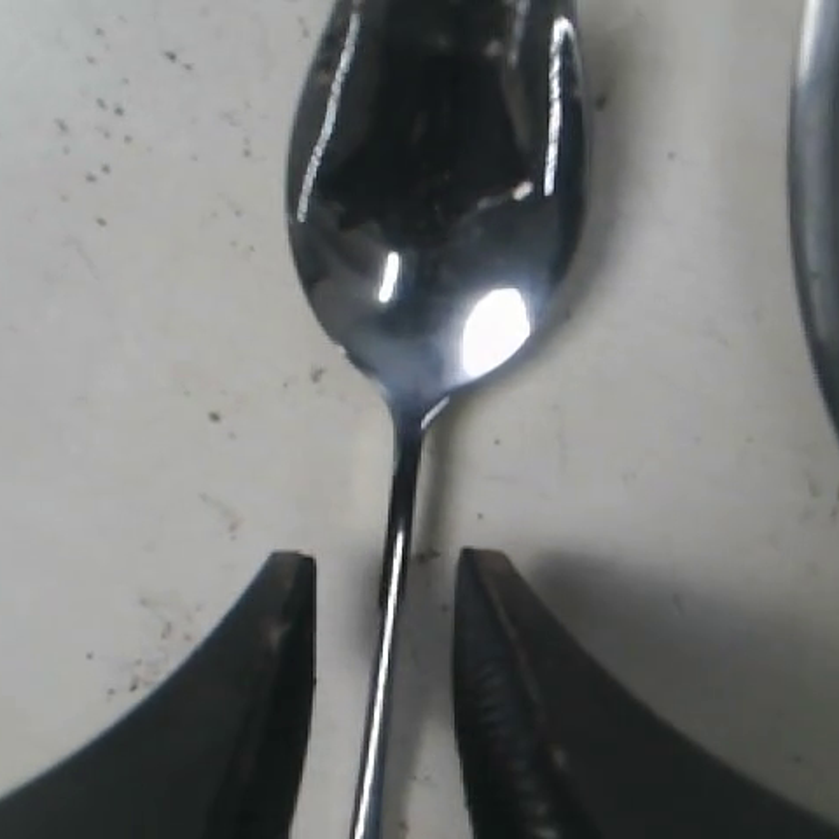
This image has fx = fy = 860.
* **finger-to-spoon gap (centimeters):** 6
